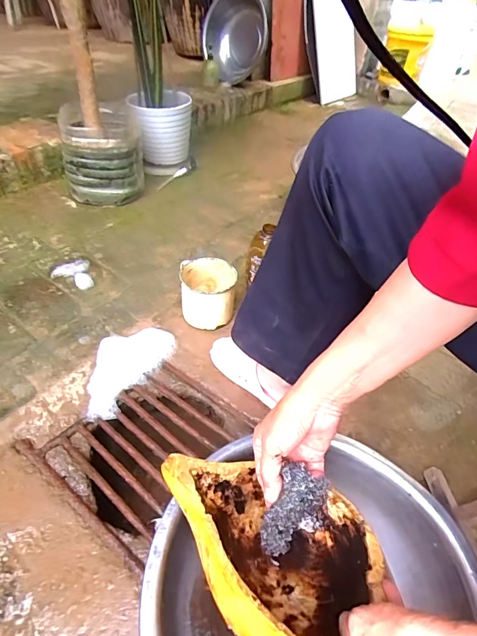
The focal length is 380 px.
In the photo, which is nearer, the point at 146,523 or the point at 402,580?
the point at 402,580

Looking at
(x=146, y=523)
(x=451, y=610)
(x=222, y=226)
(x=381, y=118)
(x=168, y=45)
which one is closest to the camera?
(x=381, y=118)

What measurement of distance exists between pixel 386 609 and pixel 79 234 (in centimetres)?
98.9

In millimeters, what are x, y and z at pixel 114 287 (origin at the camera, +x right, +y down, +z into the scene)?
(-280, -69, 863)

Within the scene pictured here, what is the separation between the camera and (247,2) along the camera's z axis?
1569 millimetres

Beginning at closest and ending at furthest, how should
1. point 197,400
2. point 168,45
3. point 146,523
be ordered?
point 146,523 < point 197,400 < point 168,45

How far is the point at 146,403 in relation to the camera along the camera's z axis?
69.2cm

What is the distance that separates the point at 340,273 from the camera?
1.415ft

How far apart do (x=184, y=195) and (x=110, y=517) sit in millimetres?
949

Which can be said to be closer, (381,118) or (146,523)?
(381,118)

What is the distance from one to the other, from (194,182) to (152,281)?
533mm

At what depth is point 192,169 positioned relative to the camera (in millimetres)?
1330

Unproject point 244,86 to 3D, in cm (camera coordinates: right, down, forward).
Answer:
(2.8, -107.0, 176.3)

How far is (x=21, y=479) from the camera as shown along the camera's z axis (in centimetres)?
54.9

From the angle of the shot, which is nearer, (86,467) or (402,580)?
(402,580)

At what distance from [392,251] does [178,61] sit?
7.326 ft

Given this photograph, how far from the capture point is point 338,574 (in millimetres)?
421

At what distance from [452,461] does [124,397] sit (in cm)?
55.6

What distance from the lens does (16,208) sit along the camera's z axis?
1.08 metres

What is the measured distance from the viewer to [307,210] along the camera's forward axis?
0.42 m

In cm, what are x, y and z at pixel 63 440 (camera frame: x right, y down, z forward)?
(-27.6, 19.3, 60.2)

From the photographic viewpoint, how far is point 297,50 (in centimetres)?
200.1

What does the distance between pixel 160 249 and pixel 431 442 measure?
73.6cm
